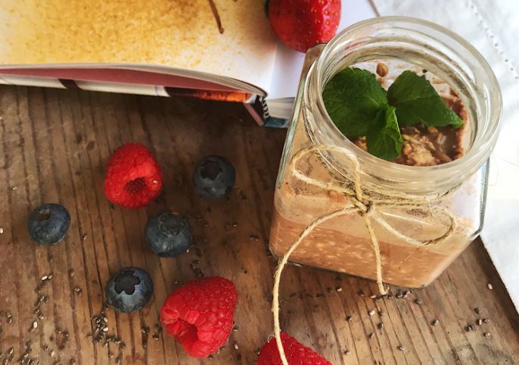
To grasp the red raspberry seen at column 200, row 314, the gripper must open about 24 mm.
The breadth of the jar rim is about 54 mm.
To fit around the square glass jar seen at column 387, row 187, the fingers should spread 62 mm.
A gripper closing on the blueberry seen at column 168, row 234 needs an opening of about 16 mm.
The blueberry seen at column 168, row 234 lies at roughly 277 mm from the camera.
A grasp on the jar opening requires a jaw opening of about 57 mm.
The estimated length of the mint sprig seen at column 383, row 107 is 40 mm.
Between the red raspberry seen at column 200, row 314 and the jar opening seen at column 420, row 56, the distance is 108 mm.
